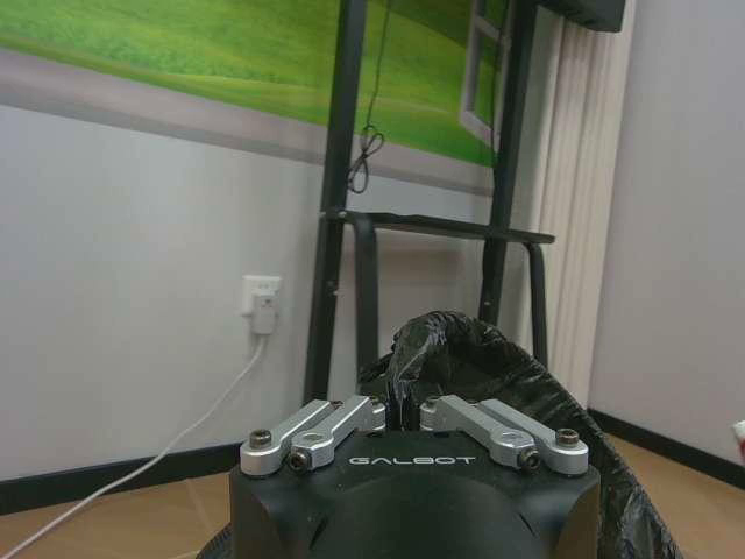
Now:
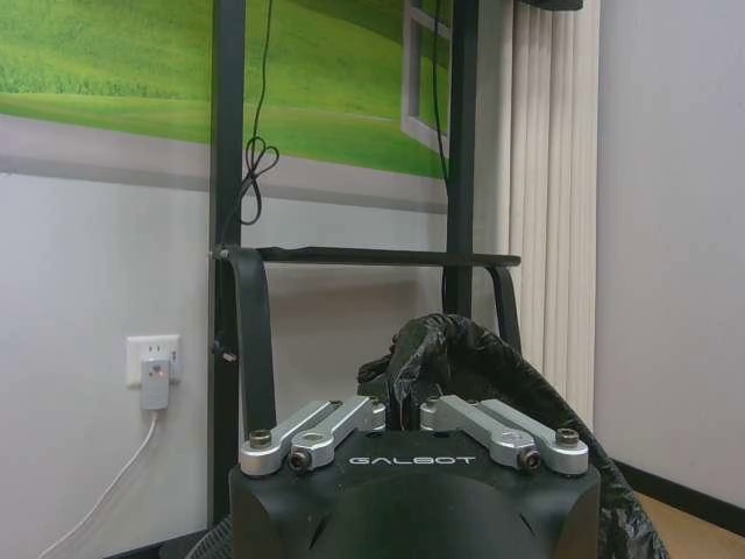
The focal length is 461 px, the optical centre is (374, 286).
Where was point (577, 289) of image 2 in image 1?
[589, 269]
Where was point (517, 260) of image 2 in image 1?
[551, 239]
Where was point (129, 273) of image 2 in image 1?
[249, 224]
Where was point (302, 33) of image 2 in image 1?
[390, 35]
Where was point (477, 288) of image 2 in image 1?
[510, 262]
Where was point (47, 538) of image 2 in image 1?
[179, 425]
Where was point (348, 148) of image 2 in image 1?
[417, 135]
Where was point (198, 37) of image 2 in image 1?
[313, 35]
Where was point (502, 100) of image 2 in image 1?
[546, 104]
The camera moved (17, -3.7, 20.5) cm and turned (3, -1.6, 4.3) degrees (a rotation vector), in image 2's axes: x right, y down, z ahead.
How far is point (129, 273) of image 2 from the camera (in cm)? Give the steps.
In image 1: (249, 224)
Lens distortion: small
With the camera's turn undone = (249, 224) rotated by (-3, 1.6, -4.3) degrees = (260, 258)
Parallax in x = 260 - 129 = 131 px
Pixels from centre = 260 - 374 = -114 px
Depth = (focal length × move right - pixels from centre × move ahead) / parallax = (461 × 17 - (-114) × 20.5) / 131 = (7837 - (-2337)) / 131 = 10174 / 131 = 77.7 cm
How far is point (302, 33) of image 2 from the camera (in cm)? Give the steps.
In image 1: (390, 35)
Lens distortion: small
With the camera's turn undone = (390, 35) rotated by (-3, 1.6, -4.3) degrees = (385, 64)
Parallax in x = 385 - 302 = 83 px
Pixels from centre = 385 - 374 = 11 px
Depth = (focal length × move right - pixels from centre × move ahead) / parallax = (461 × 17 - 11 × 20.5) / 83 = (7837 - 225.5) / 83 = 7611.5 / 83 = 91.7 cm
